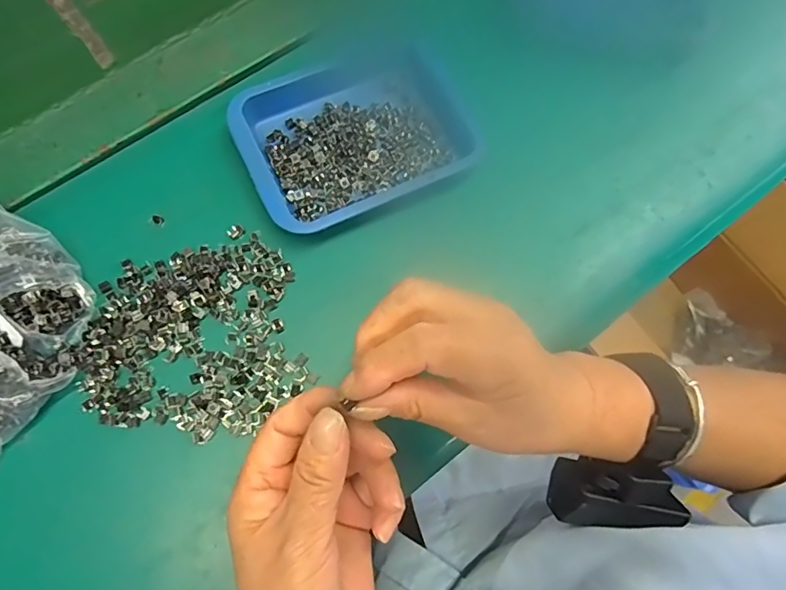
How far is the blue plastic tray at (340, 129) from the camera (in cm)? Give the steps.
Edge pixels: (248, 173), (452, 86)
True span ≈ 15.6 cm
Apparent span = √((452 - 248)² + (173 - 86)²) = 222 px
Focal length ≈ 510 px
Depth = focal length × true span / apparent span = 510 × 15.6 / 222 = 35.8 cm
